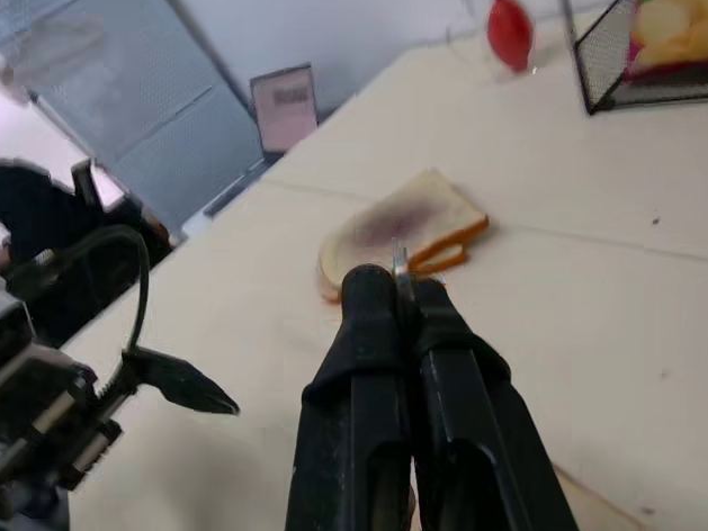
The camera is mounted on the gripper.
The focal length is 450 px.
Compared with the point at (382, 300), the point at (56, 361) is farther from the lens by 5.4 inches.
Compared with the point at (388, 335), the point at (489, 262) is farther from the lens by 10.1 inches.
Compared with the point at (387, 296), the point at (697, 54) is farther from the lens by 9.5 inches.
